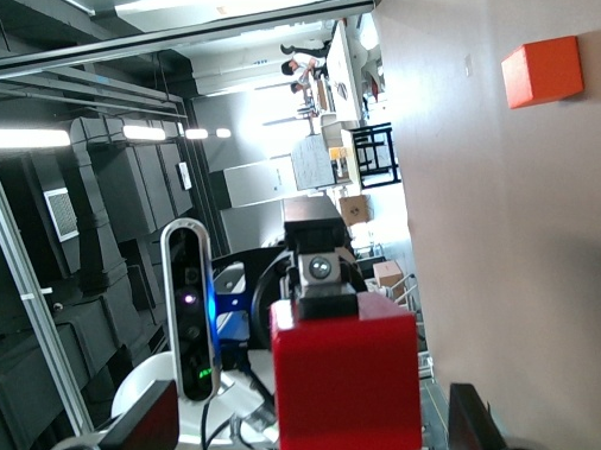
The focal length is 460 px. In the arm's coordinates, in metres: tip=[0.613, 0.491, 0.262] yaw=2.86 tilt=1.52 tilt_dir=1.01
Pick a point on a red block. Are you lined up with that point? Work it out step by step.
Red block: pixel (347, 378)
Where the gripper would land if lowered straight down: (323, 392)
Offset right in the image ≈ -0.004 m
Offset up in the image ≈ 0.006 m
Image right, in the arm's axes = (cos(yaw), sin(yaw)) = (cos(2.86), sin(2.86)) = (-0.961, 0.278)
Image up, in the arm's axes = (-sin(yaw), cos(yaw)) = (-0.278, -0.961)
Move = offset right · image right + offset up · image up = -0.004 · (-0.961, 0.278) + 0.006 · (-0.278, -0.961) = (0.002, -0.007) m
New position = tip + move = (0.613, 0.491) + (0.002, -0.007) = (0.615, 0.484) m
Distance to move = √(0.002² + (-0.007)²) = 0.007 m
Lined up (within 0.02 m)? 0.007 < 0.02, so yes
